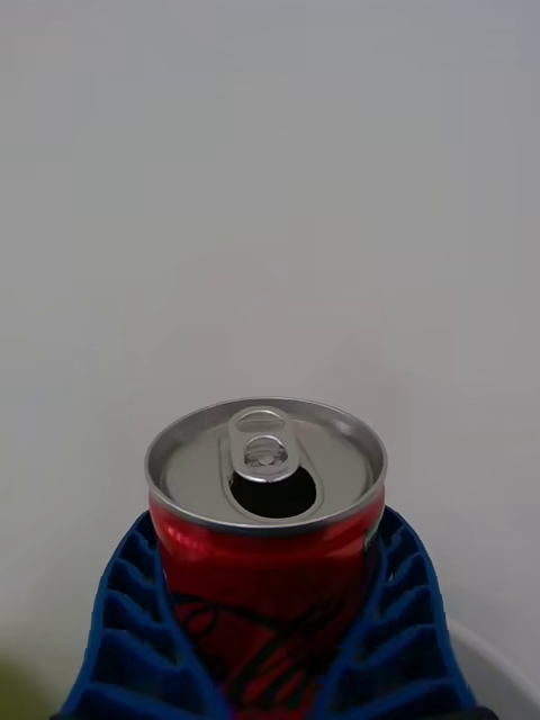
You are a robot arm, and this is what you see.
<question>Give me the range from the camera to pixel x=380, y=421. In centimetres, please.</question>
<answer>19.8 centimetres</answer>
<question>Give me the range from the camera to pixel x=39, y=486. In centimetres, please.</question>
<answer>22.1 centimetres</answer>
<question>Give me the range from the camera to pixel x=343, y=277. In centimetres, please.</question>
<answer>19.4 centimetres</answer>
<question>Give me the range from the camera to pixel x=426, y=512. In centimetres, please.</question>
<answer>20.9 centimetres</answer>
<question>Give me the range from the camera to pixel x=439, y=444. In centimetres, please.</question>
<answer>19.9 centimetres</answer>
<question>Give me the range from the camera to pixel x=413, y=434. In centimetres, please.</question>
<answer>19.9 centimetres</answer>
